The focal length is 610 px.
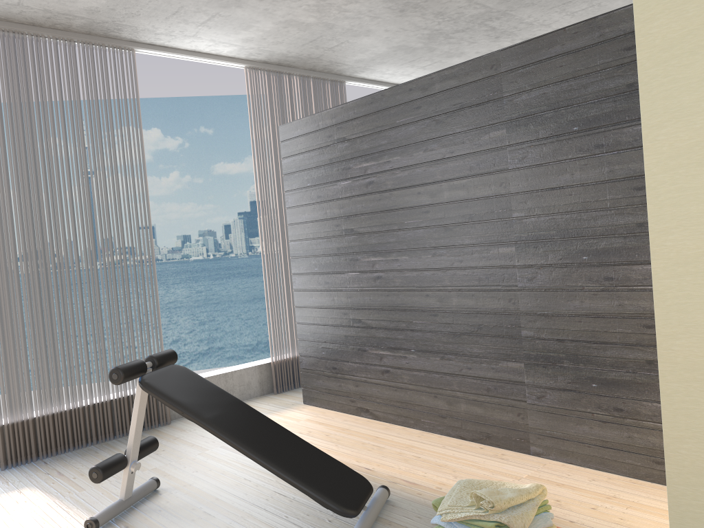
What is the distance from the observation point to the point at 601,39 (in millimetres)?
2777

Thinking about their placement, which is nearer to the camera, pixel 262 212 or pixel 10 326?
pixel 10 326

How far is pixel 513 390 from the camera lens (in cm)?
329

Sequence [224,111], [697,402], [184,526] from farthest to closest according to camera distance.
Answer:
[224,111]
[184,526]
[697,402]

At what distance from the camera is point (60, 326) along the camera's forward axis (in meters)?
3.99

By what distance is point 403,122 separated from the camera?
3706mm

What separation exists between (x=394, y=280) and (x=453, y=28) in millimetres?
2099

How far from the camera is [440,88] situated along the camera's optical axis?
3.48 m

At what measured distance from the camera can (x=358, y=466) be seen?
330 centimetres

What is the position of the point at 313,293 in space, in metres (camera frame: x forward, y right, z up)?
(4.51, -0.29, -0.22)

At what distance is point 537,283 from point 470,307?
0.45 meters

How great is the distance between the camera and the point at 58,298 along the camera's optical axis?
3999 millimetres

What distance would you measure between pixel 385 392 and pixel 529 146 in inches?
72.9

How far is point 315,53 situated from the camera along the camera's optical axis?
195 inches

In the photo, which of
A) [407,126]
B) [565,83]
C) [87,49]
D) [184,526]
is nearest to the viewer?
[184,526]

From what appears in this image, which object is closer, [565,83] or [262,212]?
[565,83]

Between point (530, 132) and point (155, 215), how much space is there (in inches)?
1239

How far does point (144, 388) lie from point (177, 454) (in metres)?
1.25

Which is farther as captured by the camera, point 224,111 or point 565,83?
point 224,111

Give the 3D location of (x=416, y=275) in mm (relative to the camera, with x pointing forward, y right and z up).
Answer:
(3737, 394, -70)

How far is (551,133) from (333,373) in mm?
2298

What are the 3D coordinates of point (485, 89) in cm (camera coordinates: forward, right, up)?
(326, 71, 93)

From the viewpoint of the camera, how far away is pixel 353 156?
4.06 meters
